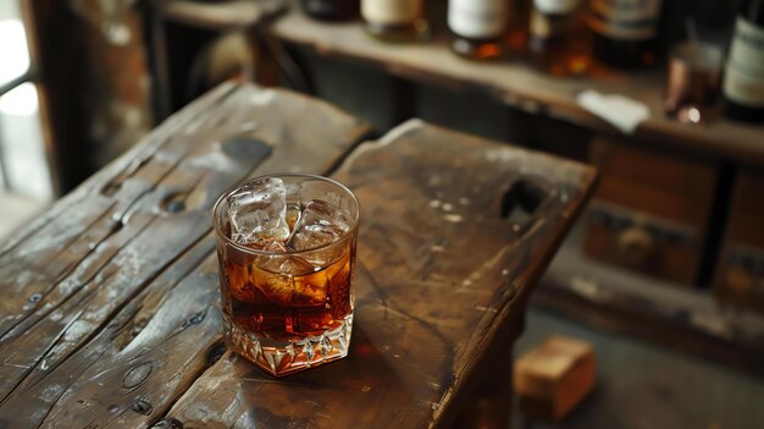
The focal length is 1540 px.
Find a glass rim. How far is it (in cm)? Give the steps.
Location: (288, 252)
Edges: (212, 218), (360, 212)
Size in the image = √((360 - 212)² + (218 - 212)²) = 148 px
Actual size ≈ 9.1 cm
Distance from the camera = focal length × actual size / size in the image = 1540 × 9.1 / 148 = 94.7 cm
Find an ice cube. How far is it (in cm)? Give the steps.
Location: (289, 281)
Edges: (256, 268), (325, 295)
Size in the image = √((325 - 256)² + (295 - 268)²) = 74 px
Actual size ≈ 4.3 cm
Distance from the camera = focal length × actual size / size in the image = 1540 × 4.3 / 74 = 89.5 cm
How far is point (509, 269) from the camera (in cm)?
99.4
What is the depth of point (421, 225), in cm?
103.0
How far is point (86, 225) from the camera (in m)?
1.02
